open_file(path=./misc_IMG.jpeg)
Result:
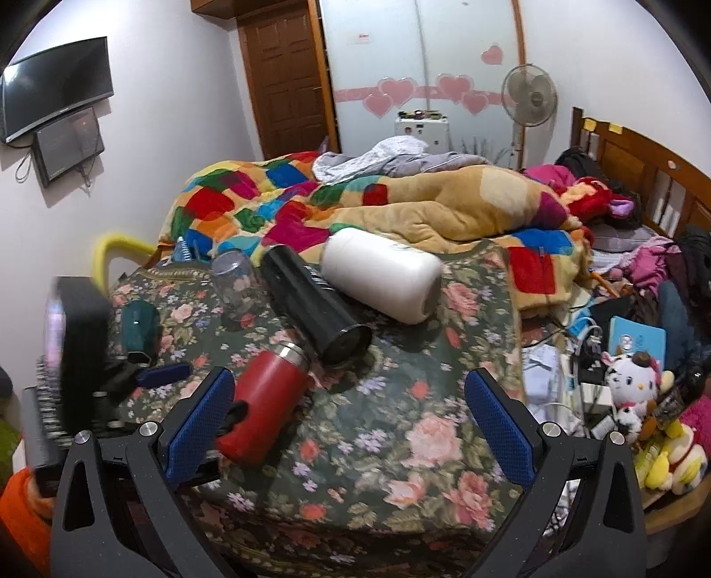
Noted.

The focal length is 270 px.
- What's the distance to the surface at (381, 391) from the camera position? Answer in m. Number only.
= 0.269
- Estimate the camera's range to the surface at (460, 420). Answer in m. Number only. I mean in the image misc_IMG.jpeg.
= 0.232
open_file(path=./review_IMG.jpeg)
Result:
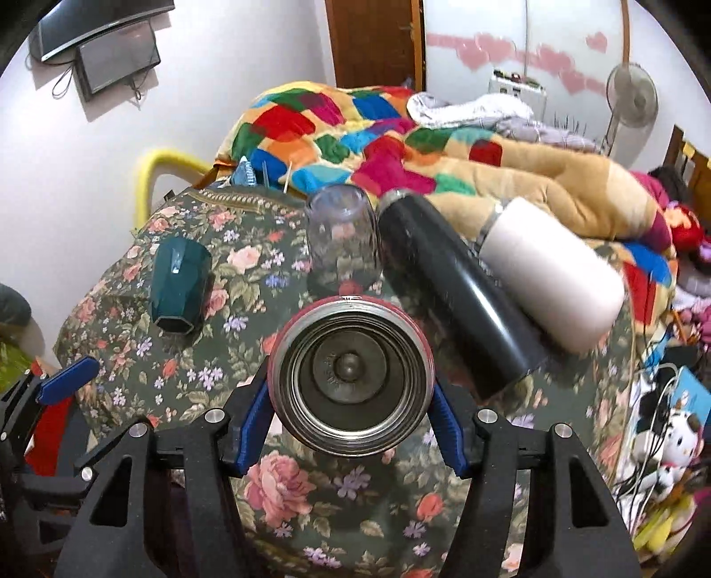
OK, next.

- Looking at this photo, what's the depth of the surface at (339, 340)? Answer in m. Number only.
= 0.098
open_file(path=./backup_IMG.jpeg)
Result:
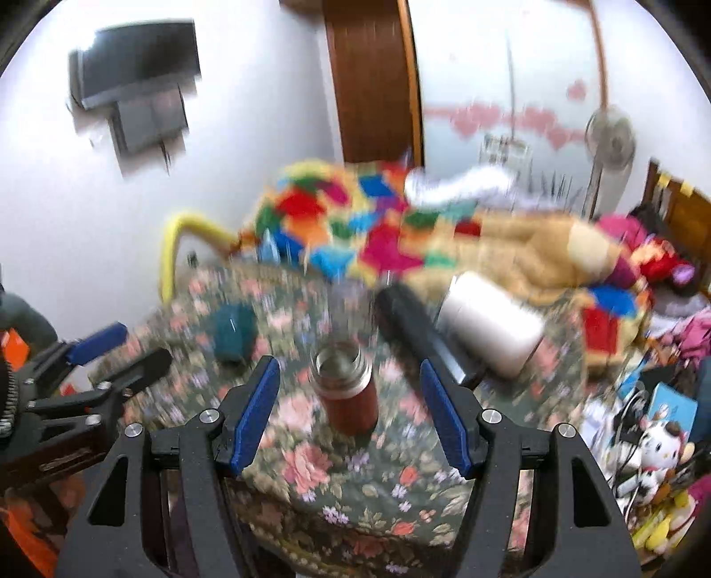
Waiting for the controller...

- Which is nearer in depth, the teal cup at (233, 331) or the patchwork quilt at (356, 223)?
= teal cup
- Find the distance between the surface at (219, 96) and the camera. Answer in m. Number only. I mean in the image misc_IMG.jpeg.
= 1.853
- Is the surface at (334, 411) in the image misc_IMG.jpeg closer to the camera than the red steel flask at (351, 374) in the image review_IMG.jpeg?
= no
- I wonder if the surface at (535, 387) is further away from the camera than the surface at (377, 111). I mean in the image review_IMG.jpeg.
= no
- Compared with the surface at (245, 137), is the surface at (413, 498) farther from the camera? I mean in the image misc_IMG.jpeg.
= no
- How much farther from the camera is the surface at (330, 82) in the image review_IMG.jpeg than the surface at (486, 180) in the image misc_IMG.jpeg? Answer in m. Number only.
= 1.648
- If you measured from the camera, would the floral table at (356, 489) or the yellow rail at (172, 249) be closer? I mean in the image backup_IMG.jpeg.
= floral table
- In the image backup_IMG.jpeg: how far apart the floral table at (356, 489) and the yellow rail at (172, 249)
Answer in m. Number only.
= 1.408
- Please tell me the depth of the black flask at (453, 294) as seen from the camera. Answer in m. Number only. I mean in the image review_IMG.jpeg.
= 0.188
